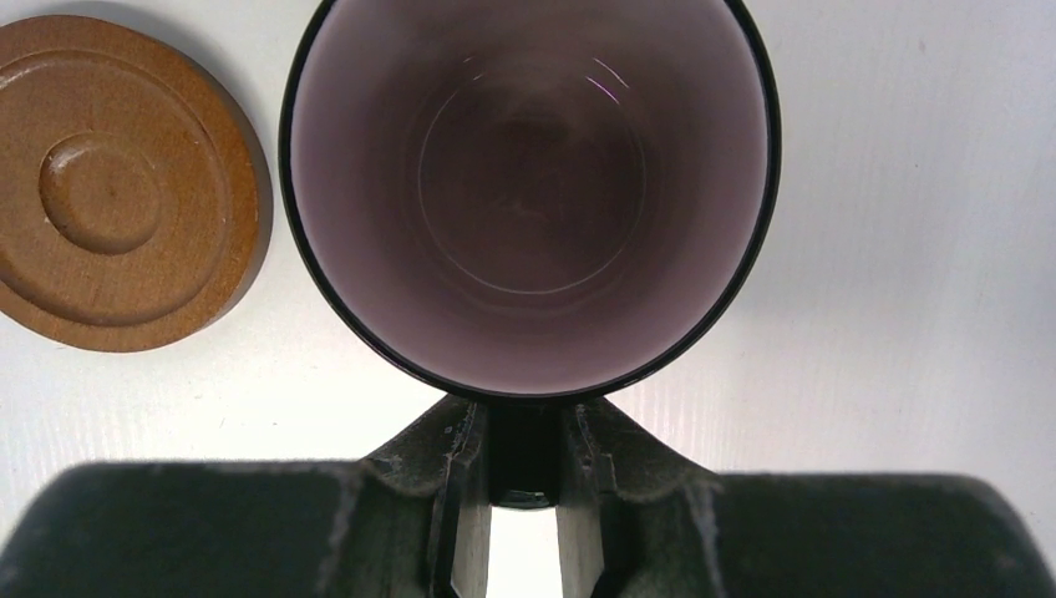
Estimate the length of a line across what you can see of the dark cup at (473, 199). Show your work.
True size ≈ 8.9 cm
Edges: (287, 199), (773, 199)
Size in the image = 773 - 287 = 486 px
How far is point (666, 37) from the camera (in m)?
0.110
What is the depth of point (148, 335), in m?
0.189
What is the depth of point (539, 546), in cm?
21.5
